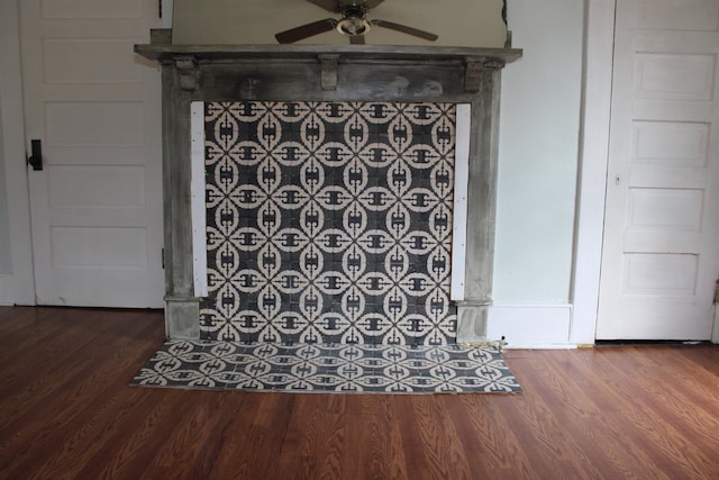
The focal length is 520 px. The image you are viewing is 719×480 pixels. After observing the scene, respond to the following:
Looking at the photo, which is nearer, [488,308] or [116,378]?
[116,378]

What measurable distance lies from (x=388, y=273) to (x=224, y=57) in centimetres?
153

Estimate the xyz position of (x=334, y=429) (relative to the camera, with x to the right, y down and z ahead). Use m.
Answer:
(-0.10, 0.78, 2.17)

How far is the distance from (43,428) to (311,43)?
223 cm

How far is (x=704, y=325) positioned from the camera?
3.23m

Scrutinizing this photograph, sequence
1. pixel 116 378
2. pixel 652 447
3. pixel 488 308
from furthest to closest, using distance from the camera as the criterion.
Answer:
1. pixel 488 308
2. pixel 116 378
3. pixel 652 447

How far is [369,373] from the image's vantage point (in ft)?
8.93

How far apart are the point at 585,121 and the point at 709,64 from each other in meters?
0.81

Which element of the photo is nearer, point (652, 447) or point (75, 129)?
point (652, 447)

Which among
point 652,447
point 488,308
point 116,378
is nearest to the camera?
point 652,447

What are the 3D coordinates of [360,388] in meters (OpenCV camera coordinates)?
(0.00, 0.72, 2.55)

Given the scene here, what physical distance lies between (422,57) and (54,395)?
8.20ft

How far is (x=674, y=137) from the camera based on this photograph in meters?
3.10

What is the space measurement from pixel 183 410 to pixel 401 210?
1553 mm

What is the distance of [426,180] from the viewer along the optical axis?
303 cm

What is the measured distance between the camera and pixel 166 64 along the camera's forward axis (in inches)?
116

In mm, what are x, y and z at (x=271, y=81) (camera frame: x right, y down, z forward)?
(-496, -891, 2953)

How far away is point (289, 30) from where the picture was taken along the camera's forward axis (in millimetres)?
2592

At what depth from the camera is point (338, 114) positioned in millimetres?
2980

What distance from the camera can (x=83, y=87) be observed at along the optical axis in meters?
3.53

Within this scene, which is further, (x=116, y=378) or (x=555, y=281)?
(x=555, y=281)

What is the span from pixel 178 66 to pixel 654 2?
8.90 feet

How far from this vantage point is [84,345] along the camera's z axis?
9.95 feet
